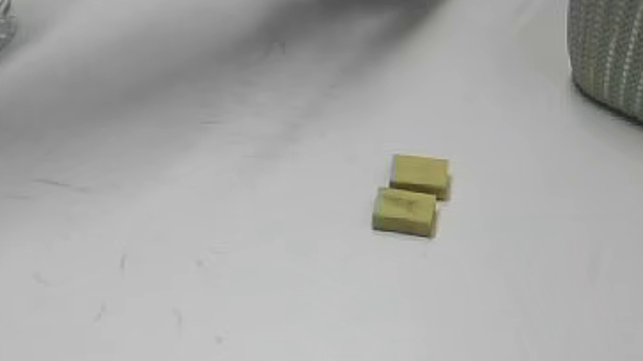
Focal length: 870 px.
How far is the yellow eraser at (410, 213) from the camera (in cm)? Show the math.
Physical size ≈ 3.3 cm
Edges: (373, 208), (436, 217)
Size in the image = √((436 − 373)² + (217 − 208)²) = 64 px
Depth = focal length × physical size ÷ size in the image = 870 × 3.3 ÷ 64 = 44.9 cm
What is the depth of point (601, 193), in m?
0.472
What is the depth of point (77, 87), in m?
0.510
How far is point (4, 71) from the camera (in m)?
0.515
